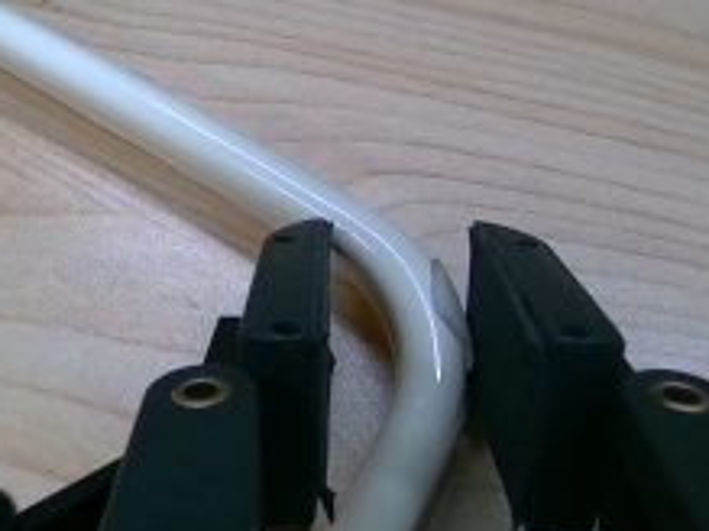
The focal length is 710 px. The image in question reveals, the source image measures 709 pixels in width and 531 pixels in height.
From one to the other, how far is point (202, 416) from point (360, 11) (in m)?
0.110

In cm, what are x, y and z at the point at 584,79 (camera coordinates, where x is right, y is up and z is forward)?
(4.6, 3.7, 14.0)

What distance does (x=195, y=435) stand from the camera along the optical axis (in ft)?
0.202

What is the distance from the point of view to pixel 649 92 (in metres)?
0.139

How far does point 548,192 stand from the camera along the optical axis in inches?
5.03

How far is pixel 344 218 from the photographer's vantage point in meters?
0.096

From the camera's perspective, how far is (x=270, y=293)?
7.7cm

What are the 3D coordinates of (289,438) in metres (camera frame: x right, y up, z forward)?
(-0.007, -0.018, 0.072)

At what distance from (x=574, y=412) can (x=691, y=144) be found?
84 millimetres

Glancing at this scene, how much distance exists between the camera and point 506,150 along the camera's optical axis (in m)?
0.132

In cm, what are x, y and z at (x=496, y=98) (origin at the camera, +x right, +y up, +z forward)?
(2.8, 3.3, 13.8)

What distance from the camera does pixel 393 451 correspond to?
0.097 meters

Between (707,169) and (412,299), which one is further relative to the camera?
(707,169)

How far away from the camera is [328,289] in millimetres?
79

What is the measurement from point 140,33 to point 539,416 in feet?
0.383

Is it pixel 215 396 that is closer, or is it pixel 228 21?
pixel 215 396

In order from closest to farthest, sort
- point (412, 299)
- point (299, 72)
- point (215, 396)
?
point (215, 396) → point (412, 299) → point (299, 72)

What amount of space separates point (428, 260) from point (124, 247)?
0.056 m

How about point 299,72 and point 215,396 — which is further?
point 299,72

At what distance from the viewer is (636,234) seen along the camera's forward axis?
4.87 inches

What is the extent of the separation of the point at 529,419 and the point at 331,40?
99mm

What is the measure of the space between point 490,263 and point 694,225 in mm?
59

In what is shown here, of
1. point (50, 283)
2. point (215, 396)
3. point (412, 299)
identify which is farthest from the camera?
point (50, 283)
